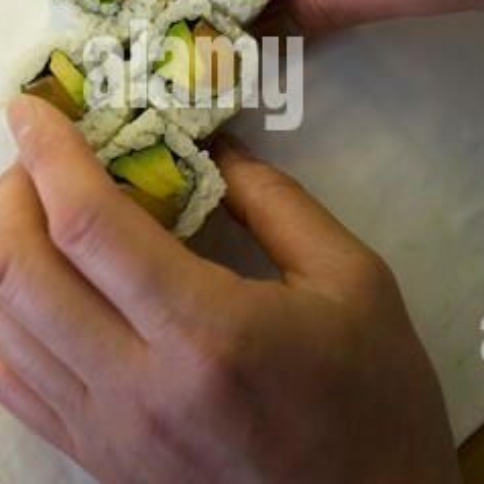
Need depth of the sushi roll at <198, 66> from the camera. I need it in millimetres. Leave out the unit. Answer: 328
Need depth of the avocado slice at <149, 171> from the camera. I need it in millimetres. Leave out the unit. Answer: 316
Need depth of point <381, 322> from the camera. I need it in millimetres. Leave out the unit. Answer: 282
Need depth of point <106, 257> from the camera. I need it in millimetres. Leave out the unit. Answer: 263
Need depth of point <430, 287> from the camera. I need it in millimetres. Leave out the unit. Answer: 348
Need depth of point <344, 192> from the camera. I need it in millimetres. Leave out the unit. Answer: 354
